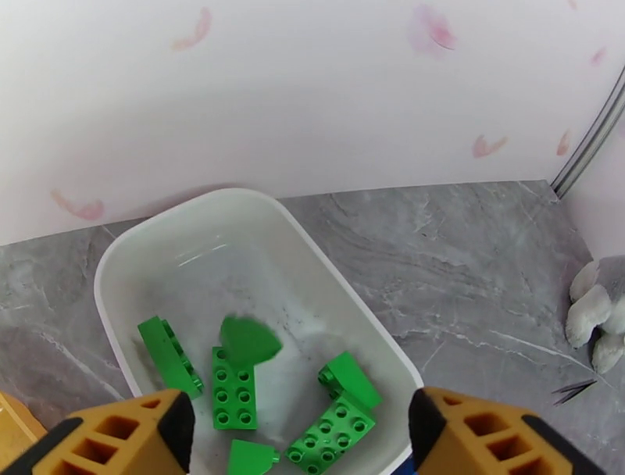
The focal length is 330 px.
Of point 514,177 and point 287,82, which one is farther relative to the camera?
point 514,177

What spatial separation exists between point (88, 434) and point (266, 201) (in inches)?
8.79

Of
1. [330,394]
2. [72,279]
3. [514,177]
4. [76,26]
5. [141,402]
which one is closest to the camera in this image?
[141,402]

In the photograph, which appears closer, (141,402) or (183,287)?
(141,402)

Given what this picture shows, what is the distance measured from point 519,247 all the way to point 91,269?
20.29 inches

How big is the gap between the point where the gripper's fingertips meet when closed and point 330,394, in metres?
0.164

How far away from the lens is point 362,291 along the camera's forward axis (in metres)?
0.304

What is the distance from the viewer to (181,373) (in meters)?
0.206

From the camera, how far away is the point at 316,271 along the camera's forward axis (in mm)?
248

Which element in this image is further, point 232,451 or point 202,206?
point 202,206

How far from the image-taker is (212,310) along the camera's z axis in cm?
26.7

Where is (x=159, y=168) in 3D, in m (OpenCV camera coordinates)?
(-0.130, -0.069, 0.271)

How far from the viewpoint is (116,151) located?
23.8 centimetres

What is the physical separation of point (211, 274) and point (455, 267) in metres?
0.256

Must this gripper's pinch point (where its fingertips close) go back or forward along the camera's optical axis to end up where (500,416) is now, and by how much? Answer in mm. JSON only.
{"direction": "back", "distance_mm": 27}

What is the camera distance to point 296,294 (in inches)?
11.13

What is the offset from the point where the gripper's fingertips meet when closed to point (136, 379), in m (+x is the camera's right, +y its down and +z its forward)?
(-0.106, 0.035, 0.081)

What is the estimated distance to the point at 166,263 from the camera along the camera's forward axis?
0.269 meters

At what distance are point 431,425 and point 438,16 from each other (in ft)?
0.943

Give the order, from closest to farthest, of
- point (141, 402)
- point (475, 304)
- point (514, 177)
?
point (141, 402), point (475, 304), point (514, 177)

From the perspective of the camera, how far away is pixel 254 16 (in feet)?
0.602

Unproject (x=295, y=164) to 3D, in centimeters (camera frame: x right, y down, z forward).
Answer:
(-0.8, -7.9, 31.8)

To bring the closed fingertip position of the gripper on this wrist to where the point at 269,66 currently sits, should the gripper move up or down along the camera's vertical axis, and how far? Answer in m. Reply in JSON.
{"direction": "up", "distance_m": 0.184}

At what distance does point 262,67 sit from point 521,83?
11.91 inches

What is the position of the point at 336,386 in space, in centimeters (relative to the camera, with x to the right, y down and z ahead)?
(2.4, 10.4, 22.5)

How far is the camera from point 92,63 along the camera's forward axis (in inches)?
6.57

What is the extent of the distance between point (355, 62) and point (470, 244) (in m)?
0.252
